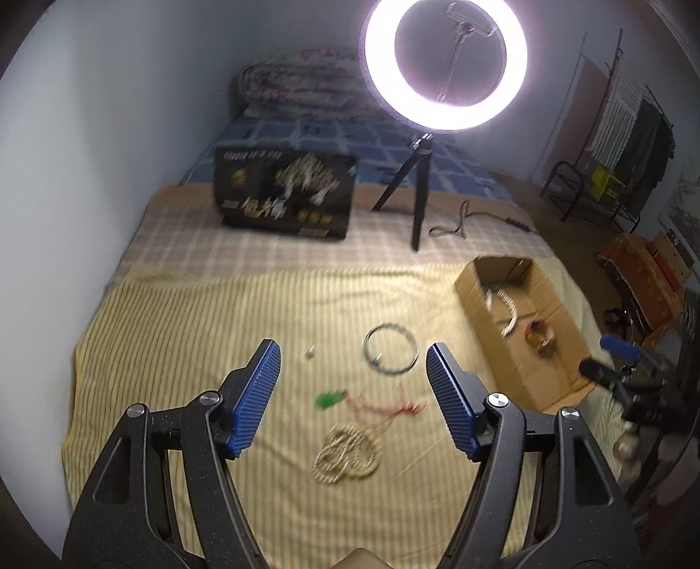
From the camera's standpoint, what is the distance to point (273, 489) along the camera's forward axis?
20.5 cm

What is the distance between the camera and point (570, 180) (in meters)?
1.516

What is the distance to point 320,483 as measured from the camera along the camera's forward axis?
0.219 meters

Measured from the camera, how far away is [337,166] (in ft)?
1.284

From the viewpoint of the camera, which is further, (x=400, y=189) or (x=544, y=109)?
(x=544, y=109)

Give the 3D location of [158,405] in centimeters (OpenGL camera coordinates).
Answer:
(-22.6, -15.4, -23.1)

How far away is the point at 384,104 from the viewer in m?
0.331

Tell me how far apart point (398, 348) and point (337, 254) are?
18.5 centimetres

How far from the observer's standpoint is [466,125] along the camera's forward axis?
35.9cm

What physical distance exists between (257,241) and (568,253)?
1.685m

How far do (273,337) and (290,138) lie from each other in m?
0.728

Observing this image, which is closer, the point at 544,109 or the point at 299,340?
the point at 299,340

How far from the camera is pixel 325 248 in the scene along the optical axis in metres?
0.449

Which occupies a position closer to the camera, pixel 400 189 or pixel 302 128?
pixel 400 189

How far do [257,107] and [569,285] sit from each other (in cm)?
122.3

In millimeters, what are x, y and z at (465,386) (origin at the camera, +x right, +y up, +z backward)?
(41, -39, -83)

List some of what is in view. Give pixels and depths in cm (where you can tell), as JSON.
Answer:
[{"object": "black tripod", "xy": [418, 193], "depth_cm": 44.3}, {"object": "coiled beige bead strand", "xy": [346, 455]}, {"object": "tiny bead", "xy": [309, 352], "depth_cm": 32.0}, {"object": "dark ring bracelet", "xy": [368, 350]}, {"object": "black printed bag", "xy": [285, 193], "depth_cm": 41.0}, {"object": "lit ring light", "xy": [376, 66]}]

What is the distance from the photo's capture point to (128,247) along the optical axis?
1.232ft
